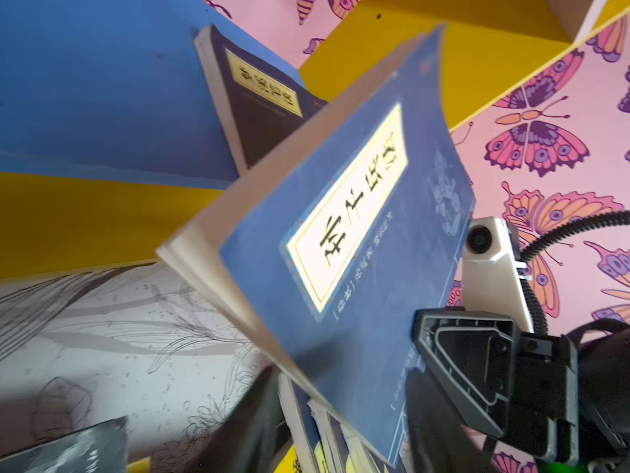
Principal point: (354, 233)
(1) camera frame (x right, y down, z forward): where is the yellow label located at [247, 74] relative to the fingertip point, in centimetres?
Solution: -8.3, -18.2, 14.4
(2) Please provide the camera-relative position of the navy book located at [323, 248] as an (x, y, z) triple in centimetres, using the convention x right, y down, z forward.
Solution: -0.6, 0.6, 9.2
